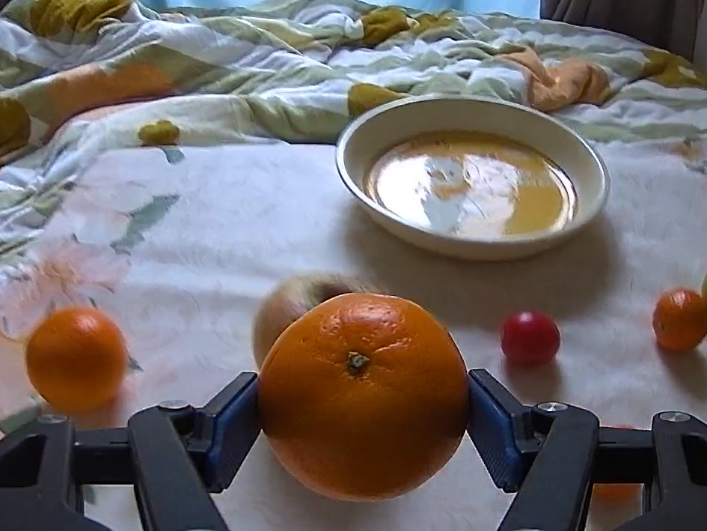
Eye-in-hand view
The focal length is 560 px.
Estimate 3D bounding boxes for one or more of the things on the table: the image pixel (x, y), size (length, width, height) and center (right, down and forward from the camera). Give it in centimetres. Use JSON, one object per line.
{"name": "red tomato", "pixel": [528, 338], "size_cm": [3.1, 2.0, 2.4], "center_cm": [9.2, 4.3, 28.3]}

